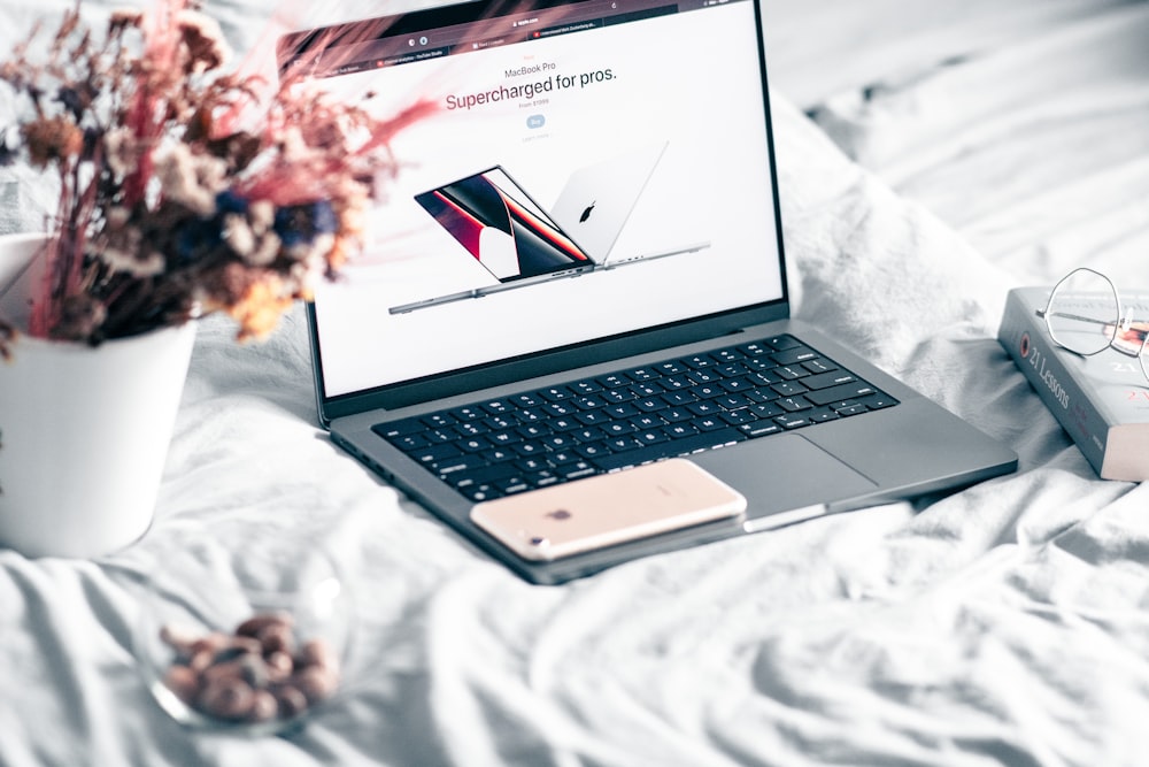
please estimate depth for the laptop keyboard
Use a full sentence.
Answer:
Relative to the camera, the laptop keyboard sits at a depth of 113.5 centimeters.
What's the biggest dimension of the laptop keyboard? Use a full sentence.
Answer:
At its longest, the laptop keyboard measures roughly 26.0 centimeters.
Please work out how wide the glass bowl is. Use a full sentence.
Answer:
The real width of the glass bowl is roughly 9.0 centimeters.
Could you tell me how far apart the laptop keyboard at x=631, y=417 and the keyboard key at x=670, y=449 really are? Use a full sentence.
Answer:
Going straight from the laptop keyboard at x=631, y=417 to the keyboard key at x=670, y=449 covers 4.1 centimeters.
